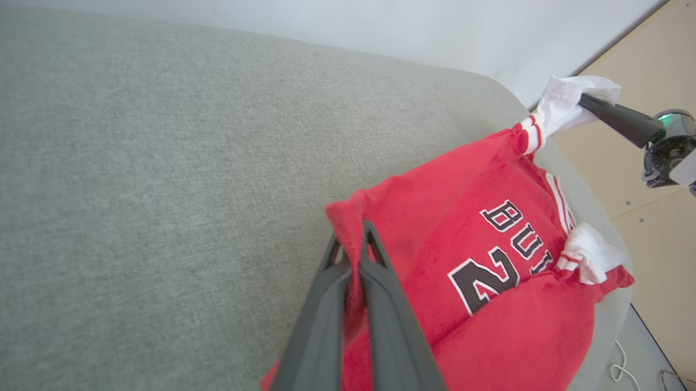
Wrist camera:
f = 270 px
Prompt: Which of point <85, 51> or point <70, 252> is the shorter distance from the camera?
Response: point <70, 252>

Prompt: Tell me which of point <210, 171> and point <285, 41> is more distant from the lens.
Response: point <285, 41>

Prompt: Need the farther of point <59, 20> and point <435, 104> from the camera.
Response: point <435, 104>

